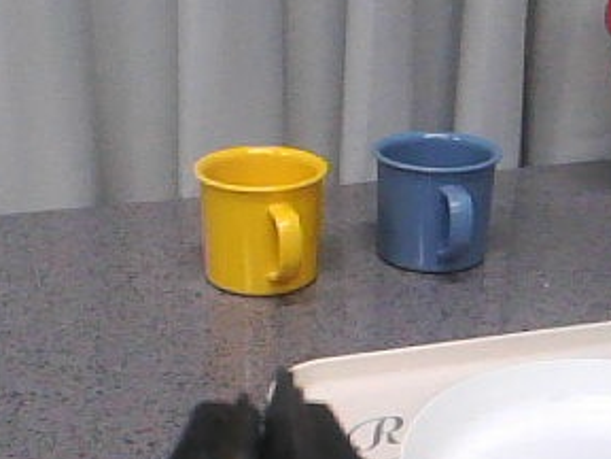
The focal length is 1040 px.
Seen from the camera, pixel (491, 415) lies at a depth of 46.0 cm.
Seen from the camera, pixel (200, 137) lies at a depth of 74.2 cm.
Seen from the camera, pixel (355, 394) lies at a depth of 48.8 cm.
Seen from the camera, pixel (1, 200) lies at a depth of 72.1 cm.
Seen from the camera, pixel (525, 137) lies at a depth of 82.6 cm.
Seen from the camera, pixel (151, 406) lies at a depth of 48.1 cm.
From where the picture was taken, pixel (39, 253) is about 65.9 cm away.
